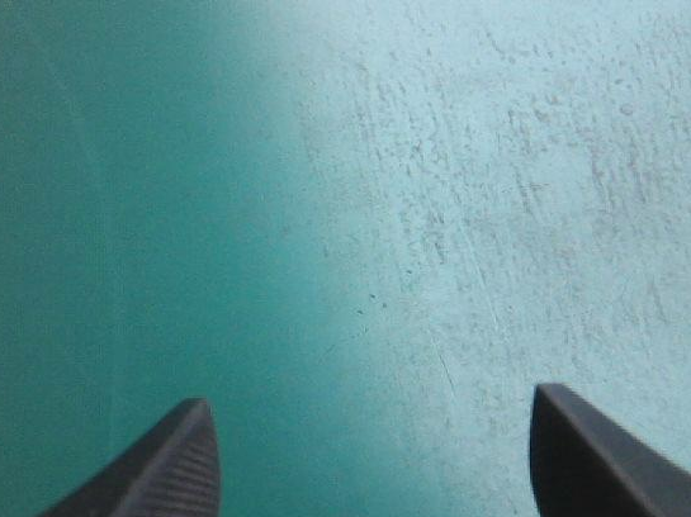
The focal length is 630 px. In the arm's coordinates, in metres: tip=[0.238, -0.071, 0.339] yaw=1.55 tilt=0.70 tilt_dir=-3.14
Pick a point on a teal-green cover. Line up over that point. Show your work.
Teal-green cover: at (155, 190)
Going straight down, the gripper lands at: (381, 476)
Gap right in the picture ≈ -0.156 m
Gap up in the picture ≈ 0.202 m
Picture right, in the arm's axes = (cos(yaw), sin(yaw)) = (cos(1.55), sin(1.55)) = (0.021, 1.000)
Picture up, in the arm's axes = (-sin(yaw), cos(yaw)) = (-1.000, 0.021)
Move = gap right × picture right + gap up × picture up = -0.156 × (0.021, 1.000) + 0.202 × (-1.000, 0.021) = (-0.205, -0.152) m
Target = tip + move = (0.238, -0.071) + (-0.205, -0.152) = (0.033, -0.223) m
Length of the move = √((-0.205)² + (-0.152)²) = 0.255 m
Lined up already (within 0.02 m)? 0.255 ≥ 0.02, so no
